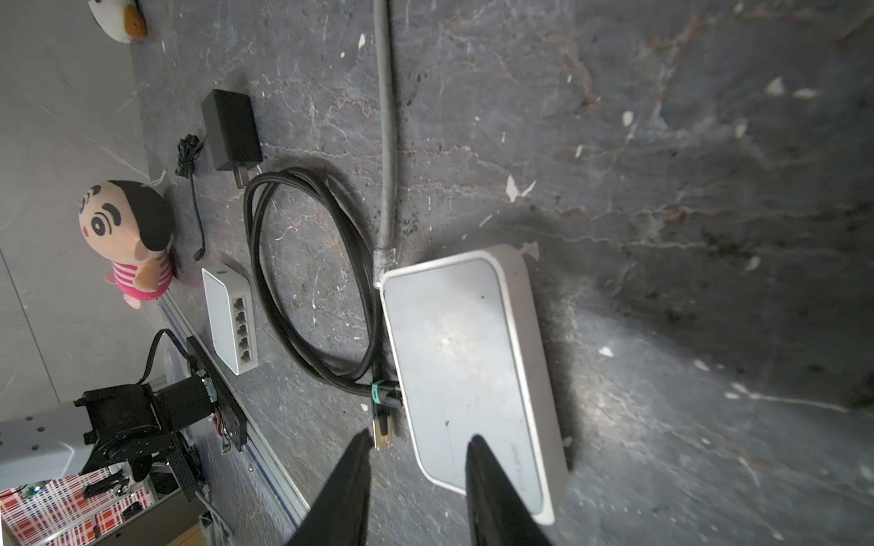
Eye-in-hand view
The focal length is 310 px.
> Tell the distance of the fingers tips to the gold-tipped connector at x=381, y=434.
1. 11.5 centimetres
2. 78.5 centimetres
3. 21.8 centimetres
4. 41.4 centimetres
1. 11.5 centimetres
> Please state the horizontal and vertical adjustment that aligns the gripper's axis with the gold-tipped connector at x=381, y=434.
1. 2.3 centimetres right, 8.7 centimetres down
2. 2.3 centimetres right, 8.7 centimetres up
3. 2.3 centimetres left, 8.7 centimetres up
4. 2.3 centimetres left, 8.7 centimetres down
4. 2.3 centimetres left, 8.7 centimetres down
